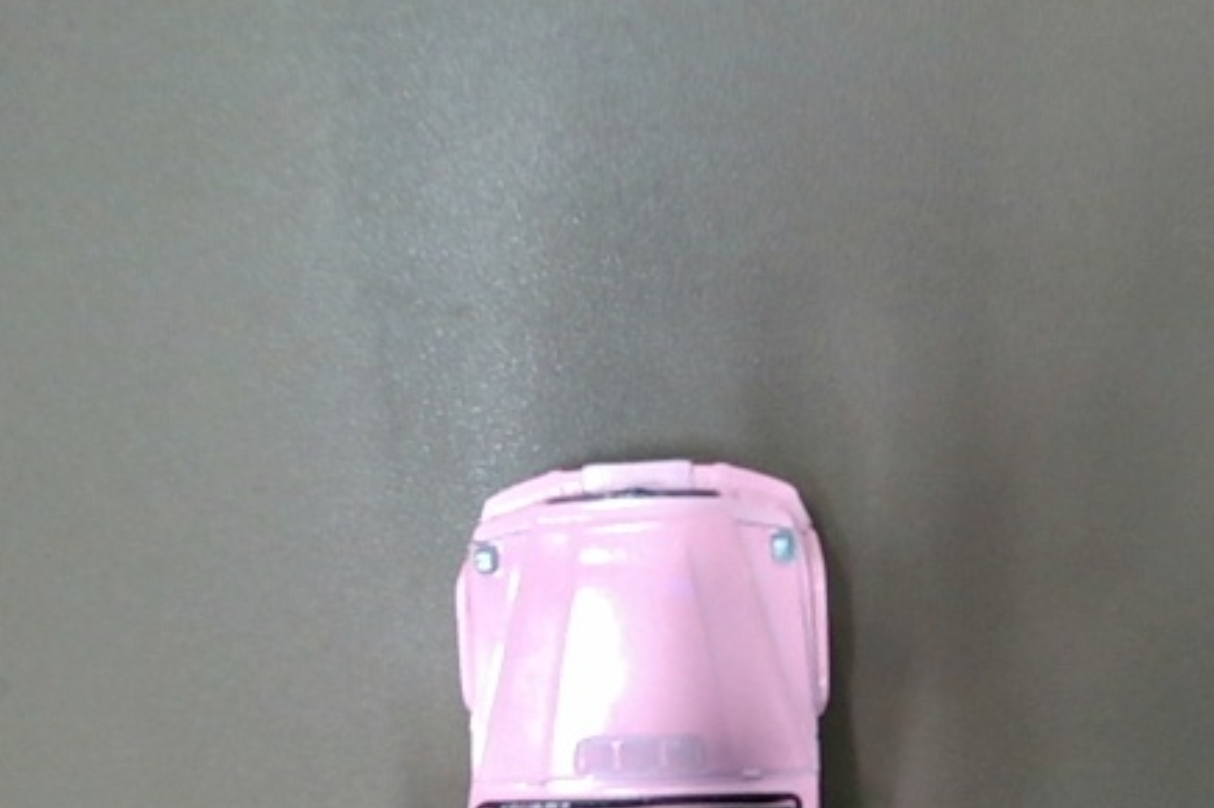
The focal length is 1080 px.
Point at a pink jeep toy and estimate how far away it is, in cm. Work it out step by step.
Position in the image: (639, 600)
Opposite edges: (464, 692), (829, 683)
Apparent span = sqrt((829 - 464)**2 + (692 - 683)**2) = 365 px
Actual span ~ 5.1 cm
Depth = focal length * actual span / apparent span = 1080 * 5.1 / 365 = 15.1 cm
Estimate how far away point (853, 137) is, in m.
0.15
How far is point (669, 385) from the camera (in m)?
0.16
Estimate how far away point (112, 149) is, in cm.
15.5
